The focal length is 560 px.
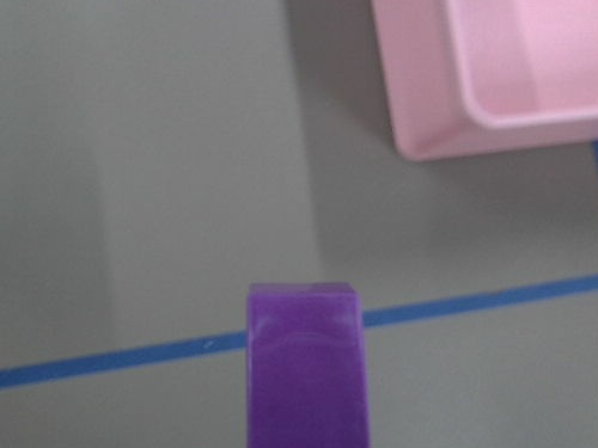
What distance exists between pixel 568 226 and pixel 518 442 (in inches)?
5.51

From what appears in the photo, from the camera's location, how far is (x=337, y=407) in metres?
0.142

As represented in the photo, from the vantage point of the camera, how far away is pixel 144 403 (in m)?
0.306

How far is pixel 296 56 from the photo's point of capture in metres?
0.351

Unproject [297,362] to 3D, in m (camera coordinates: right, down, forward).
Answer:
(-0.001, 0.035, 0.143)

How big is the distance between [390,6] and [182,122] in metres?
0.143

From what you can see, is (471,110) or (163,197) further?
(163,197)

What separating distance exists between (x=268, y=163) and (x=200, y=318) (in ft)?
0.332

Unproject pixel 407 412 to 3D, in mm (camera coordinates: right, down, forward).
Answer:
(64, 112, 334)

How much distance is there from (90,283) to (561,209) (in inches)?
11.74

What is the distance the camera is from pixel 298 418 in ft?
0.464

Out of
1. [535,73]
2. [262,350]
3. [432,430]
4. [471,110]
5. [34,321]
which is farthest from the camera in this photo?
[535,73]

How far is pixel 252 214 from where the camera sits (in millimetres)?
332

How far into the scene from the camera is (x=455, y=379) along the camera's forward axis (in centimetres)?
34.3

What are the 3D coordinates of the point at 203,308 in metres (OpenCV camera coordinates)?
(-0.055, 0.049, 0.319)

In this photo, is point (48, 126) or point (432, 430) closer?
point (48, 126)

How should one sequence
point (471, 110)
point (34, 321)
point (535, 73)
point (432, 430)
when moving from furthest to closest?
point (535, 73) → point (432, 430) → point (34, 321) → point (471, 110)

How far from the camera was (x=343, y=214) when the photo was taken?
13.50 inches

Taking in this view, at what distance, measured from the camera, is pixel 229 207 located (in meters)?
0.330

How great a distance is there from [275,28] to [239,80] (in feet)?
0.140

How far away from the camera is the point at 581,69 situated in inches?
15.24

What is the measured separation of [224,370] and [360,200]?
0.429 ft

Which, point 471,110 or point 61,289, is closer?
point 471,110
